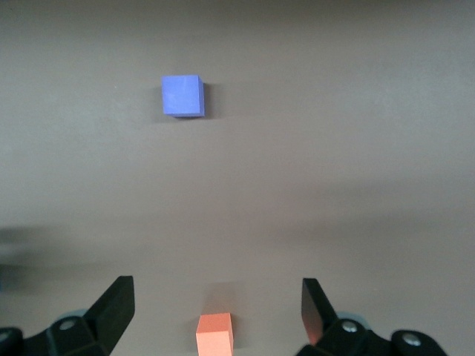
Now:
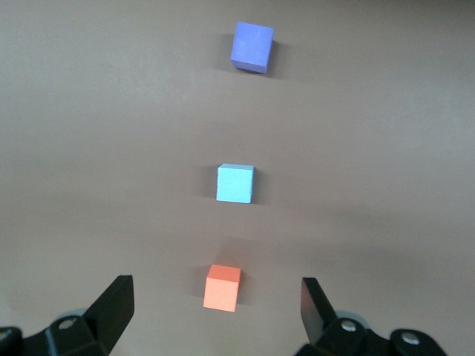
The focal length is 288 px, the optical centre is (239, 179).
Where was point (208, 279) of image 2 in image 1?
[198, 335]
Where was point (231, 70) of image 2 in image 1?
[170, 120]
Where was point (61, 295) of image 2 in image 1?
out of view
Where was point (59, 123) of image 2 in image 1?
[9, 212]
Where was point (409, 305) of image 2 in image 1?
[405, 307]
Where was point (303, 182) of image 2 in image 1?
[269, 211]
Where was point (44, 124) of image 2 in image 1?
out of view
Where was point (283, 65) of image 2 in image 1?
[220, 104]
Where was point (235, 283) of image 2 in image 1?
[226, 332]
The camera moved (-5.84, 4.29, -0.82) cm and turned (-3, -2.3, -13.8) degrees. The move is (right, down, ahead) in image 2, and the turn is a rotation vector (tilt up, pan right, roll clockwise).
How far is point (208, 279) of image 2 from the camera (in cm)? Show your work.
In image 1: (198, 335)
Lens distortion: small
Corrected for the turn = (198, 335) rotated by (3, 2.3, 13.8) degrees = (177, 303)
Parallax in x = 177 - 208 = -31 px
Pixels from centre = 177 - 239 = -62 px
Depth = (focal length * move right - pixels from centre * move ahead) / parallax = (288 * (-5.84) - (-62) * (-0.82)) / (-31) = (-1681.92 - 50.84) / (-31) = -1732.76 / (-31) = 55.9 cm
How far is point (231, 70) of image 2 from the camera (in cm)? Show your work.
In image 1: (170, 120)
Lens distortion: small
Corrected for the turn = (170, 120) rotated by (3, 2.3, 13.8) degrees = (199, 91)
Parallax in x = 199 - 231 = -32 px
Pixels from centre = 199 - 239 = -40 px
Depth = (focal length * move right - pixels from centre * move ahead) / parallax = (288 * (-5.84) - (-40) * (-0.82)) / (-32) = (-1681.92 - 32.8) / (-32) = -1714.72 / (-32) = 53.6 cm
